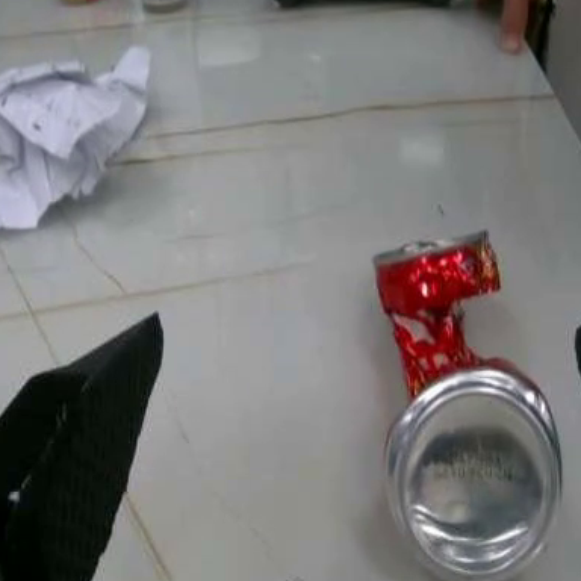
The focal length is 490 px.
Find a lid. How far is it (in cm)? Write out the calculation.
Position in the image: (471, 450)
Endpoints: (391, 504), (558, 451)
Size in the image = √((558 − 391)² + (504 − 451)²) = 175 px
Real size ≈ 5.4 cm
Depth = focal length × real size / size in the image = 490 × 5.4 / 175 = 15.1 cm
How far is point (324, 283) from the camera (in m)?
0.262
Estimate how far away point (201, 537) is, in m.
0.179
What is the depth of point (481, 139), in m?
0.351
